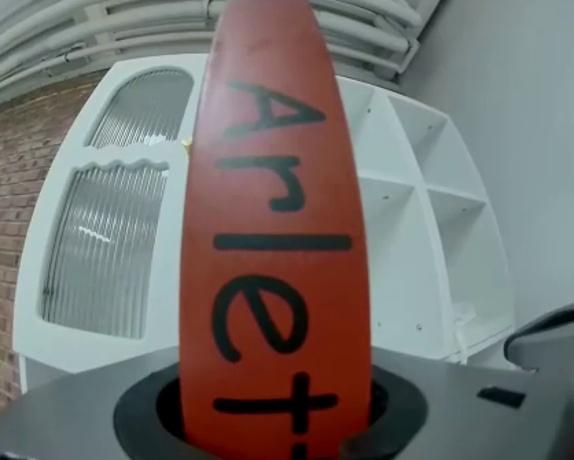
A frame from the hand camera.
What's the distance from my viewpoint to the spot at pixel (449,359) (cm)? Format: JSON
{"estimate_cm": 28}

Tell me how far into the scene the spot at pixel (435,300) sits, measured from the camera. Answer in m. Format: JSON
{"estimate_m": 0.32}

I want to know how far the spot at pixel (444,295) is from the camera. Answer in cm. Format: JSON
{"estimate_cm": 31}

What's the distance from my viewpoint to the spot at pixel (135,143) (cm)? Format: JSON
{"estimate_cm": 27}

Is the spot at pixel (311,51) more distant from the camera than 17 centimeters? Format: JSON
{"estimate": false}

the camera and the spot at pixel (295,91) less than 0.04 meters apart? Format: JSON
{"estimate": false}

